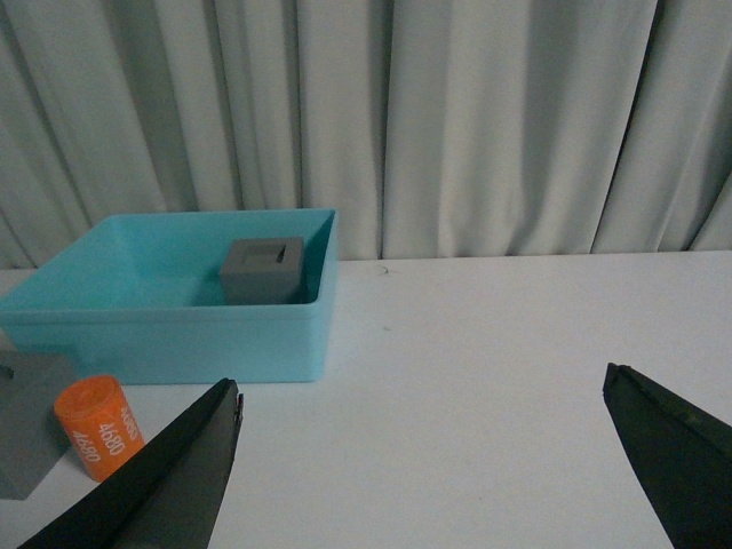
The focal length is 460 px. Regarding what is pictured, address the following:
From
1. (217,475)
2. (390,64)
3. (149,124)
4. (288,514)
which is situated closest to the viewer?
(217,475)

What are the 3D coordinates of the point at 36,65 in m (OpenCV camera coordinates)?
(-0.395, -0.256, 0.539)

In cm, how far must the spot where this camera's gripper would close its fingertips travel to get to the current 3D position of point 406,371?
39.8

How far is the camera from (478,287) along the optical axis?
629mm

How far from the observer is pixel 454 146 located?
60.1 centimetres

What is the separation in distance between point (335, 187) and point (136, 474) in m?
0.59

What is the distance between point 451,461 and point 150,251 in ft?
1.62

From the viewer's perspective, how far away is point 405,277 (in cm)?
65.5

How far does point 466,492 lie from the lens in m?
0.36

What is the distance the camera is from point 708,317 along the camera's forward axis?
1.826 feet

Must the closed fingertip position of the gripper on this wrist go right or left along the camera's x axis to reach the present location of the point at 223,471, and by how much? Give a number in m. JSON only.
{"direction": "left", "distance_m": 0.037}

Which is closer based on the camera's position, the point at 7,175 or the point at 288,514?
the point at 288,514

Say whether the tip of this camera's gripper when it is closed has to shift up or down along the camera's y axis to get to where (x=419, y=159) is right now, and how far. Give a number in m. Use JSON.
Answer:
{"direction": "up", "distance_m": 0.182}

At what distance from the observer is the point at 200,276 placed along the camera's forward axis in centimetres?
65.6

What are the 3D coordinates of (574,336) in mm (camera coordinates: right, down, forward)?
(244, 67, 533)

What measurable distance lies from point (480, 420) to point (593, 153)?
0.41 meters

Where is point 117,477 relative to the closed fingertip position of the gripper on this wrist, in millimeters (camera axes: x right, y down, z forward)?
(-47, 8, -30)

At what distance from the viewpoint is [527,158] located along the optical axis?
634mm

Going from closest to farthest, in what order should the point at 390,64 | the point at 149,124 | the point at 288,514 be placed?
the point at 288,514
the point at 390,64
the point at 149,124

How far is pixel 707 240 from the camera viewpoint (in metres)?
0.69

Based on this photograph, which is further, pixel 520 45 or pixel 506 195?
pixel 506 195

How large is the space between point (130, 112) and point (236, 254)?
237mm

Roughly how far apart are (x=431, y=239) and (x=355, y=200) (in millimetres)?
130

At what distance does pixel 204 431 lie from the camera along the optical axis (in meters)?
0.08

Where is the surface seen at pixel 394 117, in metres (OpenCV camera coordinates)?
(0.034, -0.205, 0.574)

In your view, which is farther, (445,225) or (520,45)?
(445,225)
